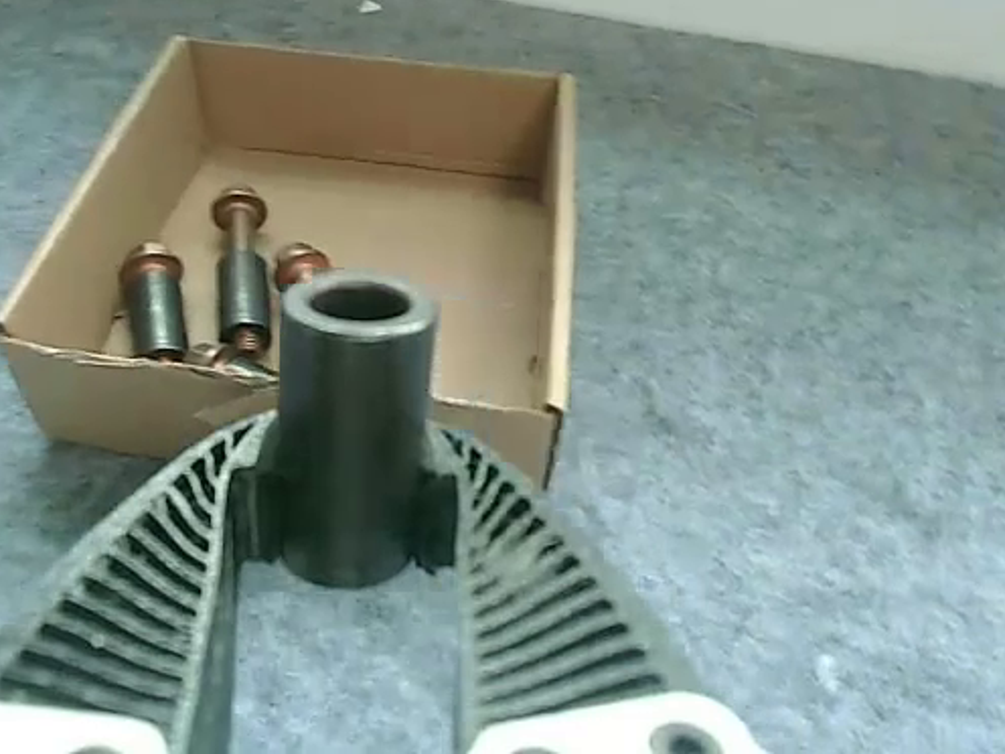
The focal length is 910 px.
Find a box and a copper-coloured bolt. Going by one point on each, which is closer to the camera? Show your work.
Box: at (428, 175), depth ~ 36.5 cm
Copper-coloured bolt: at (288, 262), depth ~ 31.0 cm
Compare the depths: 31.0 < 36.5
Closer to the camera: copper-coloured bolt
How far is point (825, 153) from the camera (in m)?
0.382
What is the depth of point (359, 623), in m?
0.239
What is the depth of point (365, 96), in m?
0.350
